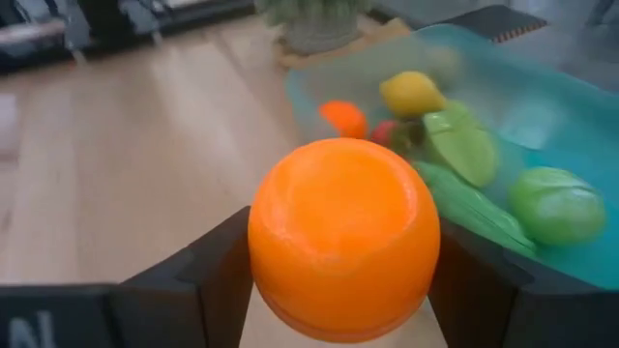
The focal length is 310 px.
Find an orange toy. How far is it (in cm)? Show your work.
Location: (343, 238)
Endpoints: (248, 240), (439, 240)
Span in the image = 439 - 248 = 191 px
Actual span ~ 5.0 cm
Depth = focal length * actual span / span in the image = 310 * 5.0 / 191 = 8.1 cm
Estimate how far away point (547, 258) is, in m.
0.210
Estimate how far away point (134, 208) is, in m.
0.259
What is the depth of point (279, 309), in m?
0.082
